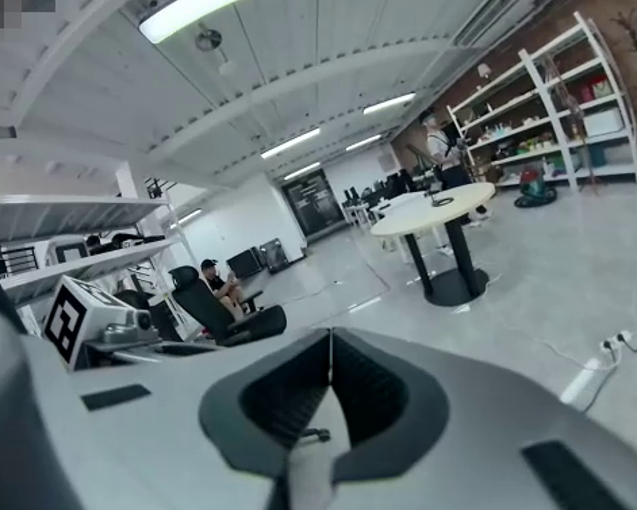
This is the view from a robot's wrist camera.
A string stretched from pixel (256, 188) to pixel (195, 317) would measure 4.21 metres.
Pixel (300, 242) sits 5.21 metres from the camera.
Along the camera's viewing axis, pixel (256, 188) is 4.88 metres out.
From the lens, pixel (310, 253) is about 5.43 metres away.
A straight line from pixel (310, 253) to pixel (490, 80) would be 5.60 metres long.
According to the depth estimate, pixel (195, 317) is 1.29 metres from the camera.
